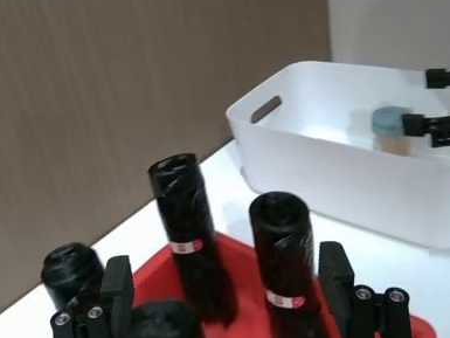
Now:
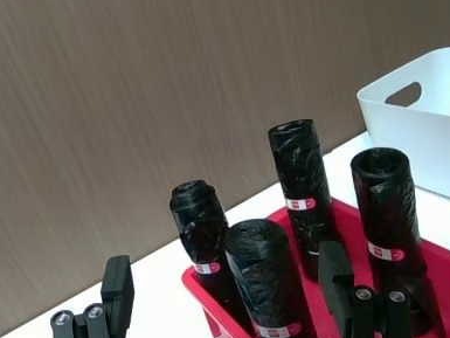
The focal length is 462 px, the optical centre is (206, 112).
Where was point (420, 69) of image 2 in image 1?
[280, 83]
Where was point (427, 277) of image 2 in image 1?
[321, 318]
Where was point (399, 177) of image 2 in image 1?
[301, 230]
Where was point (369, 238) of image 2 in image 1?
[269, 287]
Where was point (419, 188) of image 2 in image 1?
hidden
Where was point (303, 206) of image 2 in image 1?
[190, 249]
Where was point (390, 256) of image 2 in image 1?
[291, 304]
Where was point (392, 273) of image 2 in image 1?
[292, 319]
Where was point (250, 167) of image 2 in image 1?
[116, 190]
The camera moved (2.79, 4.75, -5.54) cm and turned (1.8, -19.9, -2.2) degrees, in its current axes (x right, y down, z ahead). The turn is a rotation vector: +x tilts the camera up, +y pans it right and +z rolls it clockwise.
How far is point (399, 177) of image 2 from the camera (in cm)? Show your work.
In image 1: (301, 230)
Lens distortion: small
Corrected for the turn = (301, 230) rotated by (-1.8, 19.9, 2.2) degrees = (485, 272)
Shift in y = 272 − 177 = 95 px
Pixels from centre = 272 − 112 = 160 px
Depth = (focal length × move down − pixels from centre × move ahead) / shift = (462 × 4.75 − 160 × (-5.54)) / 95 = (2194.5 − (-886.4)) / 95 = 3080.9 / 95 = 32.4 cm
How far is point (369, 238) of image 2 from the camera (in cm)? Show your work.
In image 1: (269, 287)
Lens distortion: small
Corrected for the turn = (269, 287) rotated by (-1.8, 19.9, 2.2) degrees = (442, 332)
Shift in y = 332 − 238 = 94 px
Pixels from centre = 332 − 112 = 220 px
Depth = (focal length × move down − pixels from centre × move ahead) / shift = (462 × 4.75 − 220 × (-5.54)) / 94 = (2194.5 − (-1218.8)) / 94 = 3413.3 / 94 = 36.3 cm
